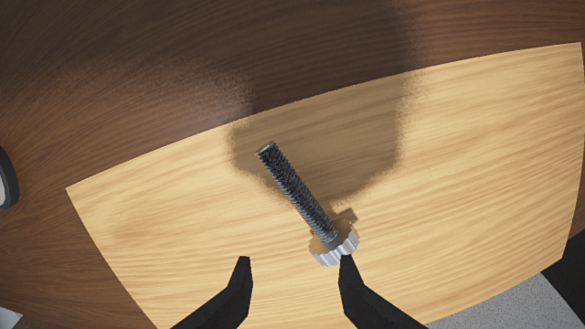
Pixel column 111, row 204 and the bolt at column 310, row 210: which is further from the camera? -> pixel column 111, row 204
What distance is pixel column 449, row 312 from the camera at in cm? -> 26 centimetres
How far away from the viewer does pixel column 37, row 223 sit in cm? -> 24 centimetres
what is distance of pixel column 315, row 3 to the camera
Report lengths in cm. -> 16 centimetres
How far from the camera would you say pixel column 372, row 243 is in cm? -> 22 centimetres
Find the distance between pixel column 340, row 194 and the camera. Report lengths in cm. -> 21 centimetres
Estimate the distance from the camera to pixel column 316, row 311. Report lengths in cm. -> 25 centimetres
If I drew a straight line from the bolt at column 310, row 210 to pixel column 449, row 312, how long would it be in cm? -> 24 centimetres
